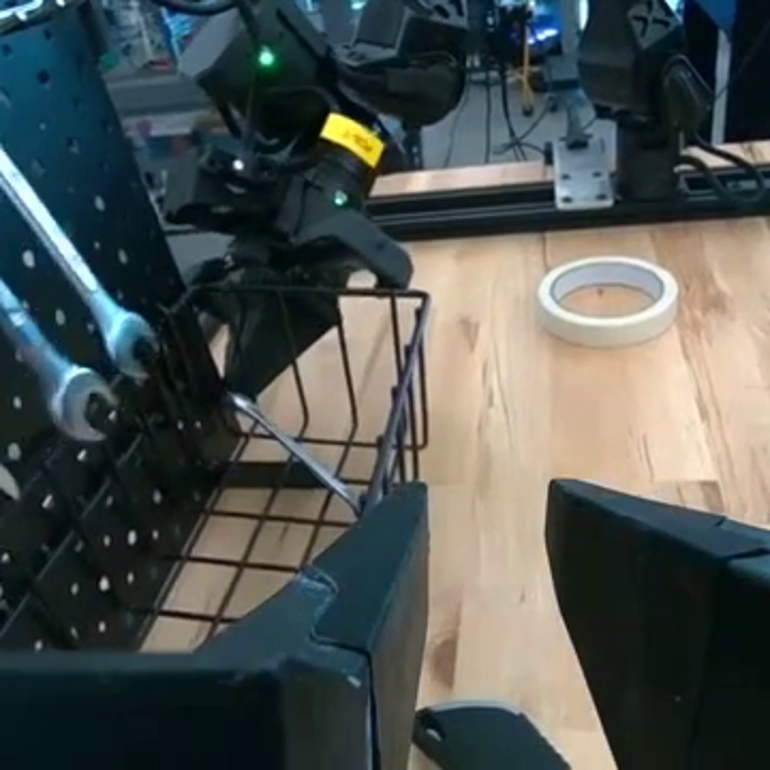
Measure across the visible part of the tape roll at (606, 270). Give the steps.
Actual size ≈ 9.7 cm
Edge pixels: (537, 302), (676, 302)
Size in the image = 676 − 537 = 139 px
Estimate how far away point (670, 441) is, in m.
0.405
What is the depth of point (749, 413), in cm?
41.4
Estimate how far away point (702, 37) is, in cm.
110.9
